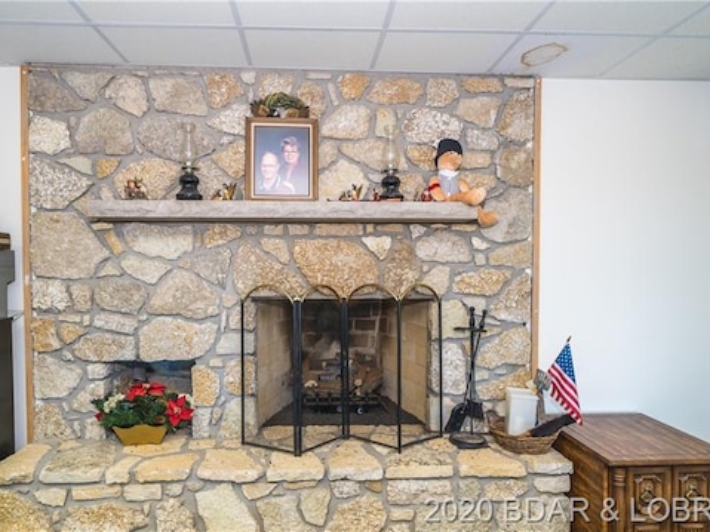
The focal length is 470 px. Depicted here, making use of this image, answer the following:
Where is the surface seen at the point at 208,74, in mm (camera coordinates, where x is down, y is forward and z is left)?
(-1023, 2447, 788)

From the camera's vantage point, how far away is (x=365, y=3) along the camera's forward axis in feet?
6.03

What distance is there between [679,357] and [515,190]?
136 centimetres

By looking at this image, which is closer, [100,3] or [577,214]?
[100,3]

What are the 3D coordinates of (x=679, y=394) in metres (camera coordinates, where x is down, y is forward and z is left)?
(0.74, 2.76, -1.84)

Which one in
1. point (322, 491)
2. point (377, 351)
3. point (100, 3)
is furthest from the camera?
point (377, 351)

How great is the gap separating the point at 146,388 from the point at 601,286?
255 centimetres

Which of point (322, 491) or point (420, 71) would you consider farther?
point (420, 71)

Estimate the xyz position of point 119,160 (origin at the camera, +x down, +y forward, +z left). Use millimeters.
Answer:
(-559, 2404, 1254)

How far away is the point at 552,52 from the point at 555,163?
23.4 inches

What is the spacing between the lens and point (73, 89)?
2366mm

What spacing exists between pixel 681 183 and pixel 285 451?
103 inches

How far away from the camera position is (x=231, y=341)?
2469 millimetres

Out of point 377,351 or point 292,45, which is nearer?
point 292,45

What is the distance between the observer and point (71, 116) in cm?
237

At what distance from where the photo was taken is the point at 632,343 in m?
2.73

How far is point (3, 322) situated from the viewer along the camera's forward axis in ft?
7.29

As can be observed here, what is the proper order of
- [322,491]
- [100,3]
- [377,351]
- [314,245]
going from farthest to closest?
1. [377,351]
2. [314,245]
3. [322,491]
4. [100,3]

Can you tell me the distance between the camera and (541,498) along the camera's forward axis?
2262 millimetres

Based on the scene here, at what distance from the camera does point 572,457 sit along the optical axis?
2305 mm

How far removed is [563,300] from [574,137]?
0.91 m

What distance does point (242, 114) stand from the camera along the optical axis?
247 cm

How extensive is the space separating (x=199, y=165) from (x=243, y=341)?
38.2 inches
